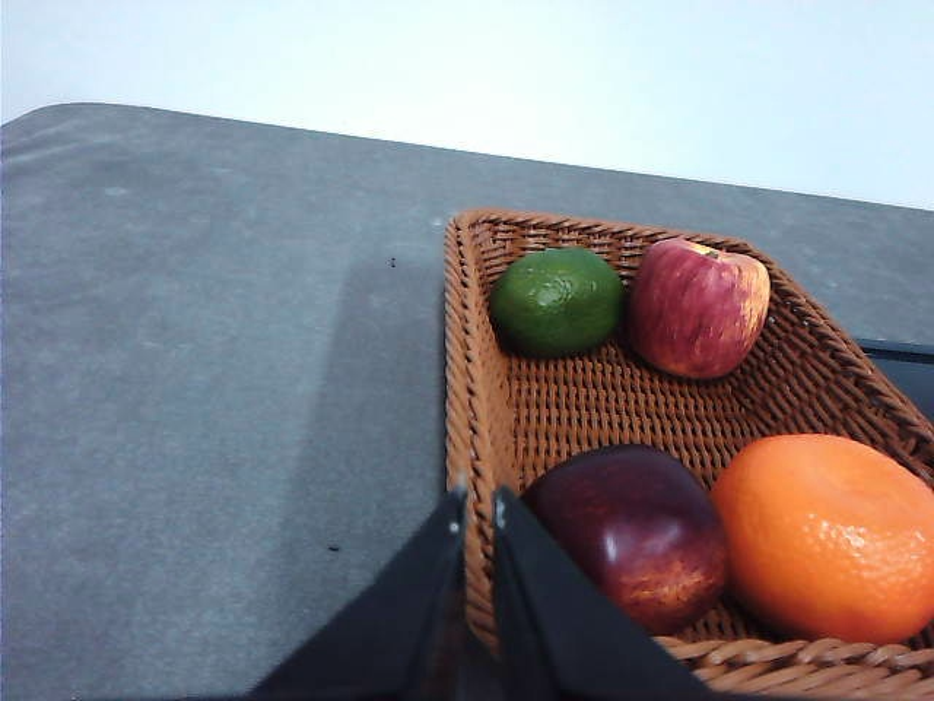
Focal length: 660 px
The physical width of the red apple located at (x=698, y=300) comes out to 7 centimeters.
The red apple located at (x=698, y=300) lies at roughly 33 centimeters from the camera.
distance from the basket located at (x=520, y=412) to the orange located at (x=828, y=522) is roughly 15 centimeters
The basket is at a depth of 32 centimeters.
